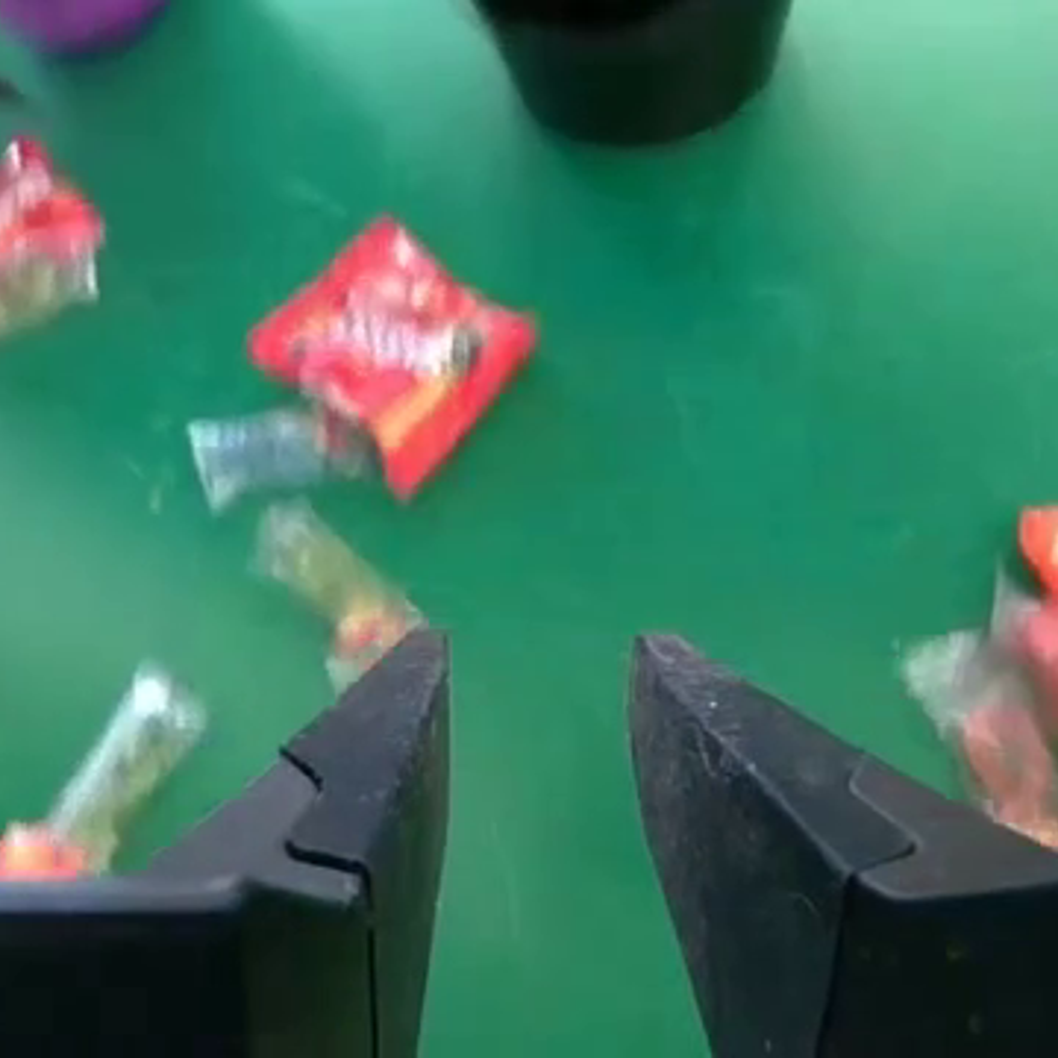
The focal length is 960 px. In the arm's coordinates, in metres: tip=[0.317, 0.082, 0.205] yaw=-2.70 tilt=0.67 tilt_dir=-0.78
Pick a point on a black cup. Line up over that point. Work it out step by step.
Black cup: pixel (636, 72)
Where the gripper would land: (676, 746)
Gap right in the image ≈ 0.001 m
Gap up in the image ≈ 0.223 m
Image right, in the arm's axes = (cos(yaw), sin(yaw)) = (cos(-2.70), sin(-2.70)) = (-0.904, -0.427)
Image up, in the arm's axes = (-sin(yaw), cos(yaw)) = (0.427, -0.904)
Move = gap right × image right + gap up × image up = 0.001 × (-0.904, -0.427) + 0.223 × (0.427, -0.904) = (0.094, -0.202) m
Target = tip + move = (0.317, 0.082) + (0.094, -0.202) = (0.411, -0.120) m
Length of the move = √(0.094² + (-0.202)²) = 0.223 m
Lined up before moving (within 0.02 m)? 0.223 ≥ 0.02, so no
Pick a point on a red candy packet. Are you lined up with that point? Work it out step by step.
Red candy packet: pixel (389, 339)
Where the gripper would land: (676, 746)
Gap right in the image ≈ -0.098 m
Gap up in the image ≈ 0.150 m
Image right, in the arm's axes = (cos(yaw), sin(yaw)) = (cos(-2.70), sin(-2.70)) = (-0.904, -0.427)
Image up, in the arm's axes = (-sin(yaw), cos(yaw)) = (0.427, -0.904)
Move = gap right × image right + gap up × image up = -0.098 × (-0.904, -0.427) + 0.150 × (0.427, -0.904) = (0.153, -0.094) m
Target = tip + move = (0.317, 0.082) + (0.153, -0.094) = (0.470, -0.012) m
Length of the move = √(0.153² + (-0.094)²) = 0.180 m
Lined up (within 0.02 m)? 0.180 ≥ 0.02, so no
